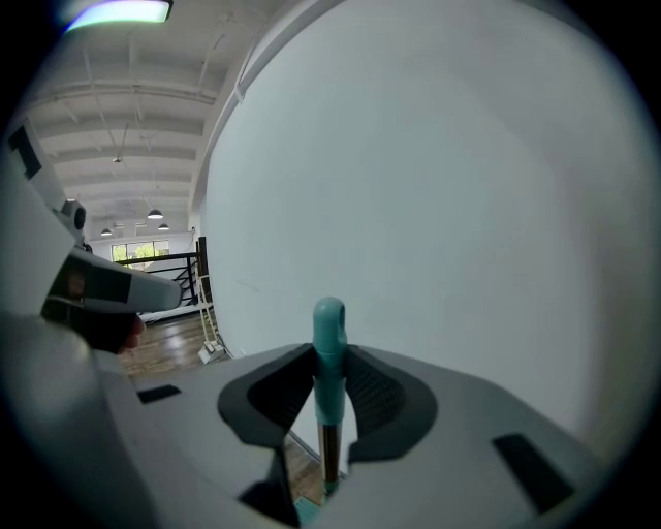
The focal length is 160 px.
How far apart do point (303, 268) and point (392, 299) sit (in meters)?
0.20

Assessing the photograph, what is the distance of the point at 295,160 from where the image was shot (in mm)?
330

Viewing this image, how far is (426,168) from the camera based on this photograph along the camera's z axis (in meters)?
0.17

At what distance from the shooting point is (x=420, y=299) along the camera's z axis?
0.19m

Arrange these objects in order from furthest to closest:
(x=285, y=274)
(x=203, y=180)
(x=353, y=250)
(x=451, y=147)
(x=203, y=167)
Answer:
1. (x=203, y=180)
2. (x=203, y=167)
3. (x=285, y=274)
4. (x=353, y=250)
5. (x=451, y=147)

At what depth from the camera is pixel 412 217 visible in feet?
0.62

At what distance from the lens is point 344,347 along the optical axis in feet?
0.32

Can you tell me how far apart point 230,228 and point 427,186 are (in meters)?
0.81

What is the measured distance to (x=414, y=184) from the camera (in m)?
0.18

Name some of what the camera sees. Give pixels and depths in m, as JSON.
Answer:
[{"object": "mop", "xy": [331, 329], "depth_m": 0.096}]

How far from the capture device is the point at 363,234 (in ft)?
0.79

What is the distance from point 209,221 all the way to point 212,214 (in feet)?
0.58

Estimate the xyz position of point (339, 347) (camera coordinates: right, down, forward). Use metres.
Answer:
(0.006, 0.055, 0.096)

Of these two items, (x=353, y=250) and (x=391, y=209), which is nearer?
(x=391, y=209)

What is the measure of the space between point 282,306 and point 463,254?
417 mm

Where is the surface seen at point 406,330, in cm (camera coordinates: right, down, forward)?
(11.1, 9.7, 20.7)

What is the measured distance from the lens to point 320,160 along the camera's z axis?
0.922 feet

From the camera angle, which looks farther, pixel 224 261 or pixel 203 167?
pixel 203 167
